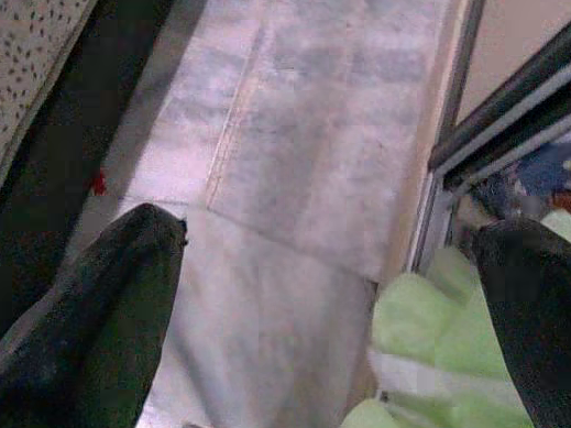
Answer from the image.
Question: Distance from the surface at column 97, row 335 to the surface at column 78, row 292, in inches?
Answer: 0.3 in

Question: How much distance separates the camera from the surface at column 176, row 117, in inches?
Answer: 28.0 in

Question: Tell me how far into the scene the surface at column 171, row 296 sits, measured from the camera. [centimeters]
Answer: 9.7 cm

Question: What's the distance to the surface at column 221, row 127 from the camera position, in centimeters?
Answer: 71.4 cm

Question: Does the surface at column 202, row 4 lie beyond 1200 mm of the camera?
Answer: No

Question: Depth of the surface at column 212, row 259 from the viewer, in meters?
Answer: 0.672 m

